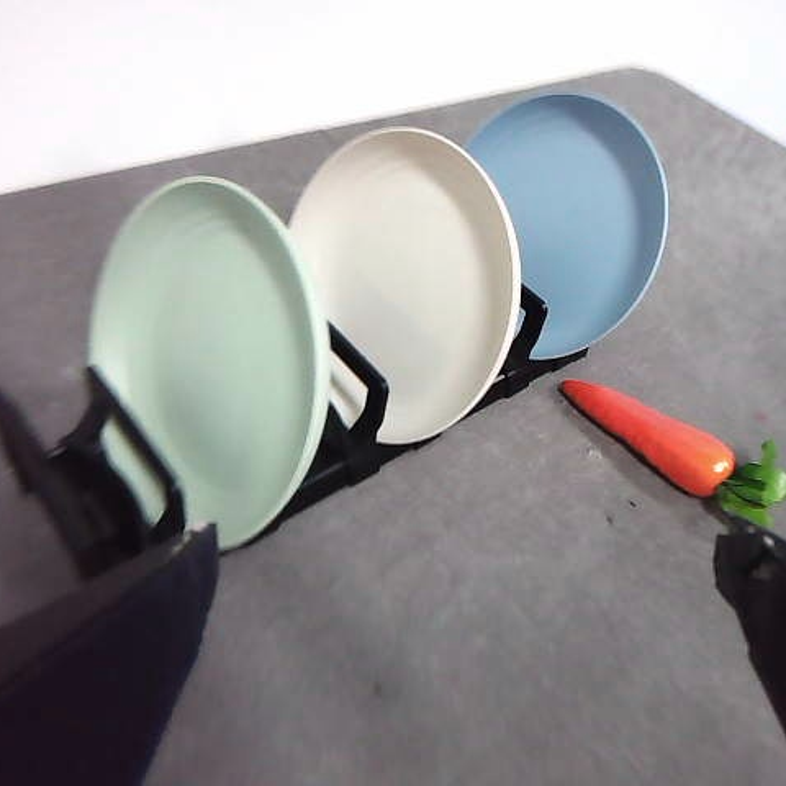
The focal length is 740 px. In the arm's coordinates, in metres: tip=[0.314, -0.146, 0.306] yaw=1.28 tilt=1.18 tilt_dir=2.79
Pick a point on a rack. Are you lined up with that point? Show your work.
Rack: pixel (77, 474)
Spot straight below the gripper: below the image
Error right in the image ≈ -0.199 m
Error up in the image ≈ 0.209 m
Image right, in the arm's axes = (cos(yaw), sin(yaw)) = (cos(1.28), sin(1.28)) = (0.287, 0.958)
Image up, in the arm's axes = (-sin(yaw), cos(yaw)) = (-0.958, 0.287)
Move = error right × image right + error up × image up = -0.199 × (0.287, 0.958) + 0.209 × (-0.958, 0.287) = (-0.257, -0.131) m
Target = tip + move = (0.314, -0.146) + (-0.257, -0.131) = (0.057, -0.277) m
Length of the move = √((-0.257)² + (-0.131)²) = 0.288 m
Lined up (within 0.02 m)? 0.288 ≥ 0.02, so no
